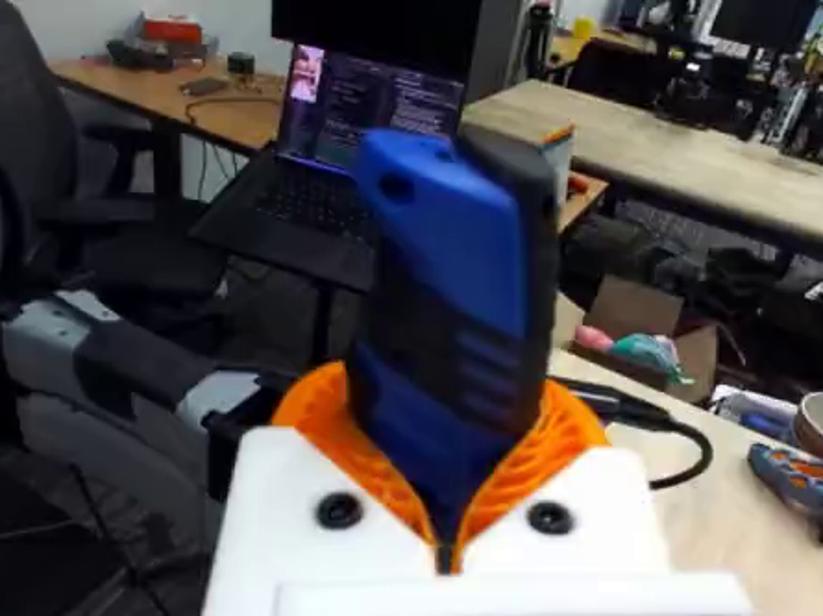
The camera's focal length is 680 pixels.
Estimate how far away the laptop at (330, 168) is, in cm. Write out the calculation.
True size ≈ 37.2 cm
Opposite edges: (277, 265), (388, 64)
Size in pixels = √((388 − 277)² + (265 − 64)²) = 230 px
Distance from the camera = focal length × true size ÷ size in pixels = 680 × 37.2 ÷ 230 = 110.0 cm
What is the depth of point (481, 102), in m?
2.447
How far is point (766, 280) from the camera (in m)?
2.515
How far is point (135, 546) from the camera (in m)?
1.531
